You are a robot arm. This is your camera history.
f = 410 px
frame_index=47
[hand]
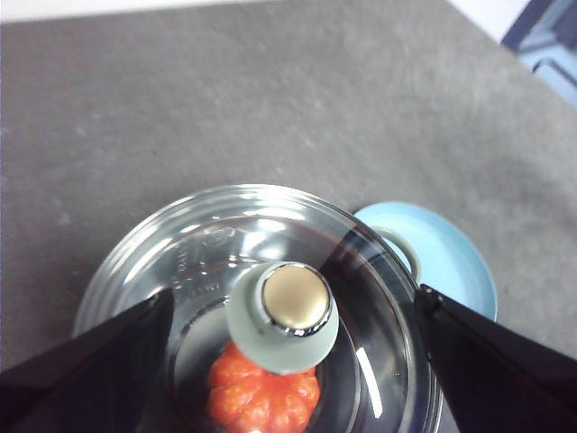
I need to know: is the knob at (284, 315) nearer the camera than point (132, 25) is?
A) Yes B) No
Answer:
A) Yes
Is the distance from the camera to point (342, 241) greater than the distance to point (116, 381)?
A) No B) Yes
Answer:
B) Yes
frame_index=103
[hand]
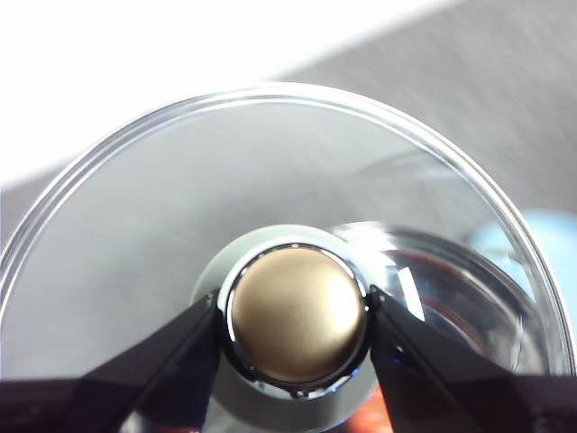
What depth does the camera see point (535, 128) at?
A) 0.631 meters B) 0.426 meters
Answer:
A) 0.631 meters
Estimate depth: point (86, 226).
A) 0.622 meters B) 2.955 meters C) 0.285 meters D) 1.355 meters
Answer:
A) 0.622 meters
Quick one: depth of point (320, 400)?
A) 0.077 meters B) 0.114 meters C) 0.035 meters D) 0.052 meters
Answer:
B) 0.114 meters
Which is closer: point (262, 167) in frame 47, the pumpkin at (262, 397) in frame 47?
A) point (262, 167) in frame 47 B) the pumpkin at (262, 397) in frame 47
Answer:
B) the pumpkin at (262, 397) in frame 47
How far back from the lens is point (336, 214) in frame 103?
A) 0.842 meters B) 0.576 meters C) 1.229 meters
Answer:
B) 0.576 meters
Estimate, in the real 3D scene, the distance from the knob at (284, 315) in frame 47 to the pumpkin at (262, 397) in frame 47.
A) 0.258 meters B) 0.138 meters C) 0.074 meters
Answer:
C) 0.074 meters
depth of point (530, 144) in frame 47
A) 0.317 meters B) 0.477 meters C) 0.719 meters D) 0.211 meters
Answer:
C) 0.719 meters
